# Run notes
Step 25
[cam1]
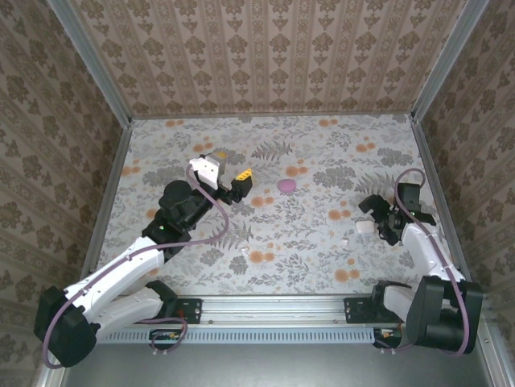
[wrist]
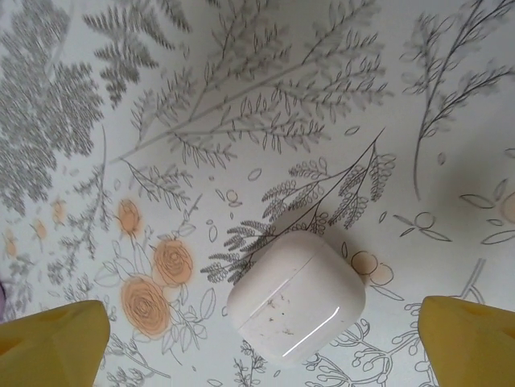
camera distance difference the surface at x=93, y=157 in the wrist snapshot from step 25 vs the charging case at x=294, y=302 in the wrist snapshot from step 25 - 0.068 m
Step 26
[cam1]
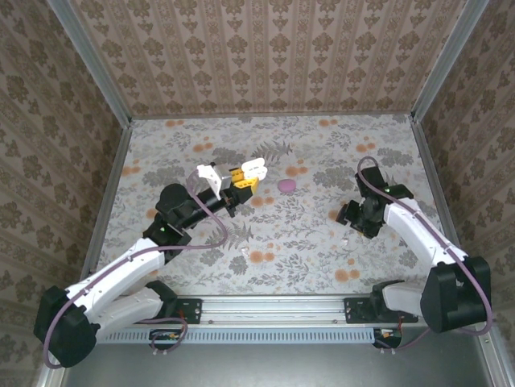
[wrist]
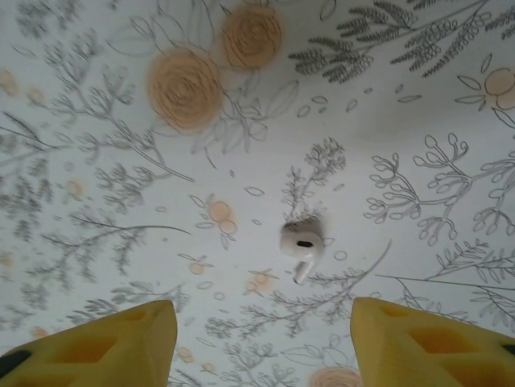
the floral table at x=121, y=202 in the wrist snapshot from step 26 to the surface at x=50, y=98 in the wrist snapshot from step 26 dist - 0.069 m
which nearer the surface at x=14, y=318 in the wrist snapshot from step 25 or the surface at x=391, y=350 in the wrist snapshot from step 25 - the surface at x=391, y=350 in the wrist snapshot from step 25
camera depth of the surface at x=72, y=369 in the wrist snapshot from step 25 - 0.075 m
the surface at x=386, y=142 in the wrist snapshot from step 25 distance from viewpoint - 0.120 m
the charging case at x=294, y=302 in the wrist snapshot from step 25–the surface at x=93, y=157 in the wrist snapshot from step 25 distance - 0.149 m
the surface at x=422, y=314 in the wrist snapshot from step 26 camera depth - 0.077 m
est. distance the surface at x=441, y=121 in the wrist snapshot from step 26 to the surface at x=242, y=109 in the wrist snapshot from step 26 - 0.088 m
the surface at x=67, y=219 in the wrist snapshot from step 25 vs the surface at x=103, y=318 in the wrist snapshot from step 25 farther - the surface at x=67, y=219 in the wrist snapshot from step 25
